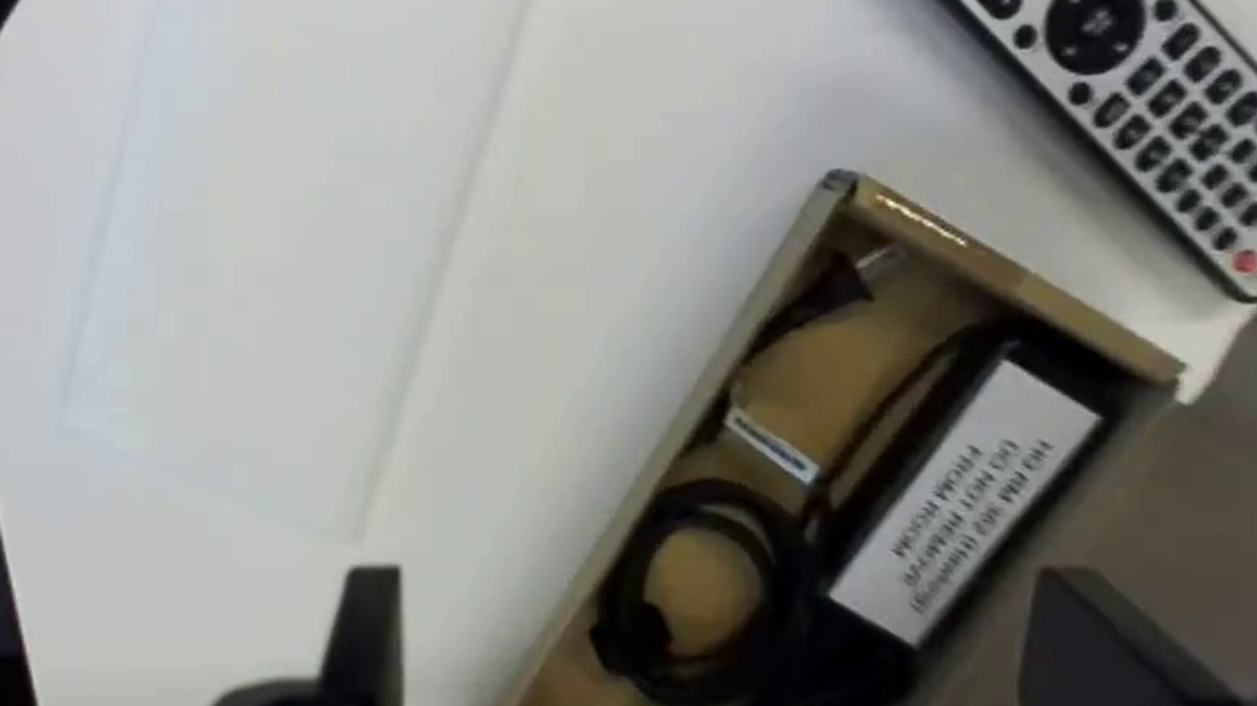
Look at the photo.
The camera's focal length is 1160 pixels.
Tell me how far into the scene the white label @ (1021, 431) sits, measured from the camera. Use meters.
around 0.376 meters
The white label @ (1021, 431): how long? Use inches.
around 3.8 inches
